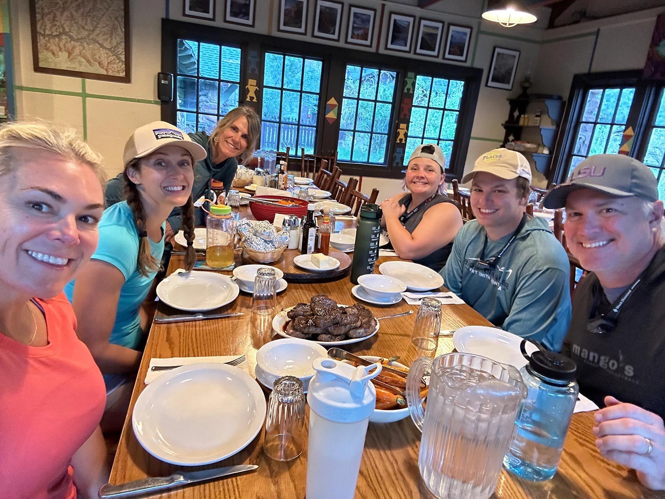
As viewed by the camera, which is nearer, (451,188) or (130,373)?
(130,373)

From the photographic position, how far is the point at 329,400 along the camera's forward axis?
606 millimetres

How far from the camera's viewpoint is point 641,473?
76 cm

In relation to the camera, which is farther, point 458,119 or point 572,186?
point 458,119

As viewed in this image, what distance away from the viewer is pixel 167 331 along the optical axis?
1180mm

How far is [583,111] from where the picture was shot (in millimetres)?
5367

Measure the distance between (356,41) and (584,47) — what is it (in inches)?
116

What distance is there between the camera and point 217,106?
5344mm

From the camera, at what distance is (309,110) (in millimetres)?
5645

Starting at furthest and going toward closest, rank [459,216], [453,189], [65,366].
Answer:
1. [453,189]
2. [459,216]
3. [65,366]

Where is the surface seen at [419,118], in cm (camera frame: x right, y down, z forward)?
(128, -193, 597)

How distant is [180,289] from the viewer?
4.76 ft

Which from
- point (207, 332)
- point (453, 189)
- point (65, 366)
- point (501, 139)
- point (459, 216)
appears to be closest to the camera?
point (65, 366)

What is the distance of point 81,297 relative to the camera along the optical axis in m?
1.22

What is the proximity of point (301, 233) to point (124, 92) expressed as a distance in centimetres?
417

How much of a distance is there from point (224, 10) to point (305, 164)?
2.09m

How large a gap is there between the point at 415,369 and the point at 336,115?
534 cm

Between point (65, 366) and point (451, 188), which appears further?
point (451, 188)

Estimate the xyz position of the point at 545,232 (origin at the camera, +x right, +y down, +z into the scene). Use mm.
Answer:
(886, -72, 1684)

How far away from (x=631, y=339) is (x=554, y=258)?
1.54 feet

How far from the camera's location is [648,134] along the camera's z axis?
452cm

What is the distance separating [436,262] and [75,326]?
1.82 meters

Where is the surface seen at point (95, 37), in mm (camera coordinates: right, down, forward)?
(-2720, -2438, 4652)
